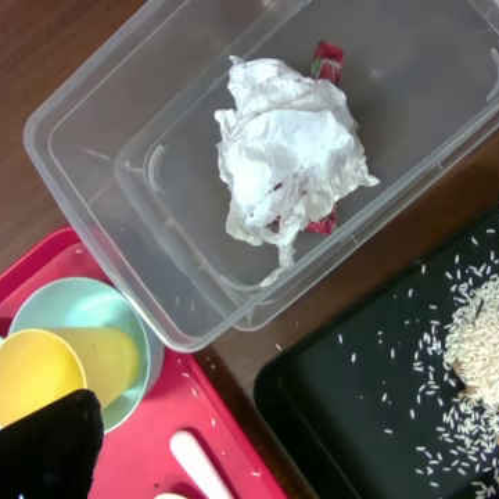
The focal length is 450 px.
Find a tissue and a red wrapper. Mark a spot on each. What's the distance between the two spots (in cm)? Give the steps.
Tissue: at (290, 147), depth ≈ 31.3 cm
Red wrapper: at (327, 53), depth ≈ 32.1 cm
Difference in the image plane ≈ 7.5 cm
Depth difference = 32.1 - 31.3 = 0.8 cm
Total distance = sqrt(difference in the image plane^2 + depth difference^2) = sqrt(7.5^2 + 0.8^2) = 7.5 cm
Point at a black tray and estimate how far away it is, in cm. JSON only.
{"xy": [325, 410], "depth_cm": 35.1}
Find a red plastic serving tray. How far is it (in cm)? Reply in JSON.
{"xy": [140, 471], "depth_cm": 37.1}
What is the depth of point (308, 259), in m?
0.257
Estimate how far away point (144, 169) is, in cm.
37.4
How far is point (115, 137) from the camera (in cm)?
34.9
